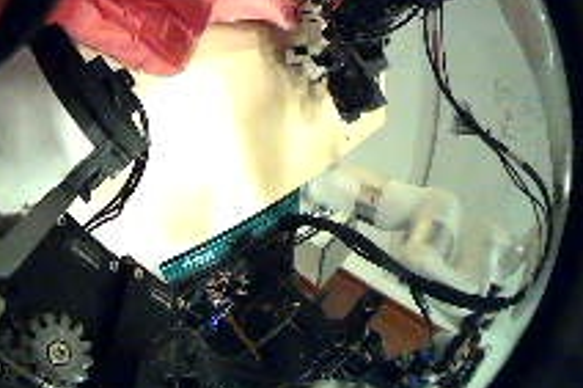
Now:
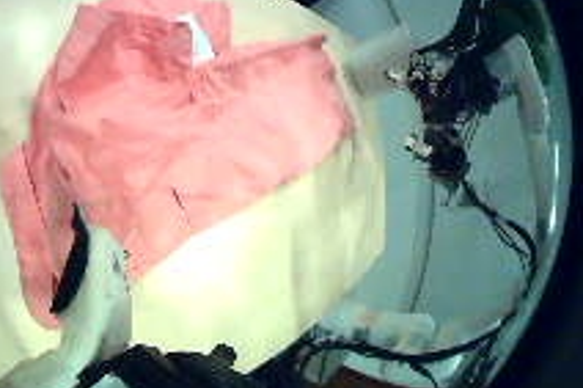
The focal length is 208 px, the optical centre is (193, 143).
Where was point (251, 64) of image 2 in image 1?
out of view
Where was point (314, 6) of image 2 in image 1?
out of view
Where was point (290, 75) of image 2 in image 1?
out of view
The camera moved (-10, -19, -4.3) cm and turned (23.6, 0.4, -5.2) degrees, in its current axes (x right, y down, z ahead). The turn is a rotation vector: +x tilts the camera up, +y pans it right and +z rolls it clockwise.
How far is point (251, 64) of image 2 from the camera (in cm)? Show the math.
In image 1: out of view, so can't triangulate
Depth by eye ~ 27.0 cm
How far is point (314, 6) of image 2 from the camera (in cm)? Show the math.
In image 1: out of view, so can't triangulate
Depth by eye ~ 113.4 cm
